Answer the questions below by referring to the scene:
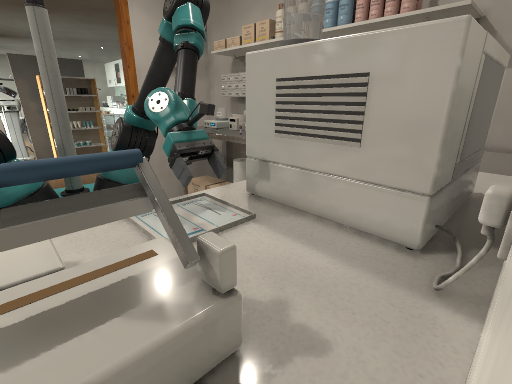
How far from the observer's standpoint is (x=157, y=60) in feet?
2.815

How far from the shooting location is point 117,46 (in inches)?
236.53

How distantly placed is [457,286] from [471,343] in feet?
0.342

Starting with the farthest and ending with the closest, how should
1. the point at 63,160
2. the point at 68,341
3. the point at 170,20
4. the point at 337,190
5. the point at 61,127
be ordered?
the point at 61,127
the point at 170,20
the point at 337,190
the point at 63,160
the point at 68,341

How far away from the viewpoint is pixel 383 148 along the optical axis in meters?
0.446

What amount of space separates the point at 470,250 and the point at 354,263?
213mm

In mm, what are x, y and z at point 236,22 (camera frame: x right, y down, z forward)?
(-180, -1569, 2536)

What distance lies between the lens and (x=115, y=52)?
22.231 ft

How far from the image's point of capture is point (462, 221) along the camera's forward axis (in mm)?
571

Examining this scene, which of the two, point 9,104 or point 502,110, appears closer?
point 502,110

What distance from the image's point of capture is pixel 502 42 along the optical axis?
131.9 centimetres

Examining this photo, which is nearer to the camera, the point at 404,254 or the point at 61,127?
the point at 404,254

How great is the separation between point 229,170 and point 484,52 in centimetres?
274.2

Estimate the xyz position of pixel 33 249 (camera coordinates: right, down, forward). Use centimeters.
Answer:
(-25.8, 6.7, 31.8)

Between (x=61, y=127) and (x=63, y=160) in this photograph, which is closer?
(x=63, y=160)

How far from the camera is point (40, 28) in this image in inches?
31.70

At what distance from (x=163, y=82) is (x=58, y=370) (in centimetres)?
88.5

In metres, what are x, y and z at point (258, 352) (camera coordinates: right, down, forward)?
(0.002, 0.158, 0.271)

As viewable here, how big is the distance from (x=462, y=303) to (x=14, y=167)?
482mm

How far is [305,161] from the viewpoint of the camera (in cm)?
56.4

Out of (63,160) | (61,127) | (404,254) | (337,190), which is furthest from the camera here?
(61,127)

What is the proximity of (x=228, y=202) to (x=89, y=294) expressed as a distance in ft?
1.322

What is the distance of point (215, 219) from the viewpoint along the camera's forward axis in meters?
0.560
